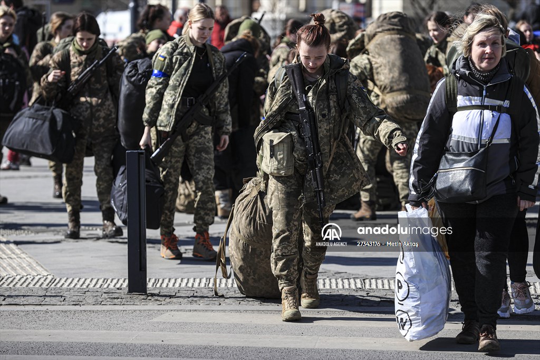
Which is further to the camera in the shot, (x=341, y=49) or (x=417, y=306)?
(x=341, y=49)

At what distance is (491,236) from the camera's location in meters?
9.95

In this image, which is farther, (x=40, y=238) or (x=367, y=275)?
(x=40, y=238)

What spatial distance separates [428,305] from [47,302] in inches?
127

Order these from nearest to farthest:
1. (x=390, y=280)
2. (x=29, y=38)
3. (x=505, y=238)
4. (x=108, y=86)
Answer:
(x=505, y=238) < (x=390, y=280) < (x=108, y=86) < (x=29, y=38)

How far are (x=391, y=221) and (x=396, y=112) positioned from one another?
71.7 inches

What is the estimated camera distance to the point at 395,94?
58.1ft

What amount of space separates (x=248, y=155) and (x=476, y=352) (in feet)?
29.9

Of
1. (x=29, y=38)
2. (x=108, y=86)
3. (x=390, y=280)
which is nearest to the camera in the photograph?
(x=390, y=280)

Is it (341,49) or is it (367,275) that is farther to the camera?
(341,49)

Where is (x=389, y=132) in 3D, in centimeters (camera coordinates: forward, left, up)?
(1067, -69, 28)

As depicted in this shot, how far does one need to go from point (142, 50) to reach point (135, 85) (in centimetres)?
568

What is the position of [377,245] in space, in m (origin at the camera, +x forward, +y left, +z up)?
(16.48, -0.96, -0.58)

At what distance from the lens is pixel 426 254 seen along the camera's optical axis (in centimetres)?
1013

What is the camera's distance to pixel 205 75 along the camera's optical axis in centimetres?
1486

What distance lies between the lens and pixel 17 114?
17.4 metres

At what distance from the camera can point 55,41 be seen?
22297 mm

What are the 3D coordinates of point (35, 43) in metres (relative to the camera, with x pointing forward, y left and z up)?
(28.00, 3.55, 2.07)

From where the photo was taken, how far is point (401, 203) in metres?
19.0

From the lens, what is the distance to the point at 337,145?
459 inches

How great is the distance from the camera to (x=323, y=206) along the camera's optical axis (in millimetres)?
11328

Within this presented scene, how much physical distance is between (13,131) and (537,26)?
43.5ft

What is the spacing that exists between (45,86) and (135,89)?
1.67m
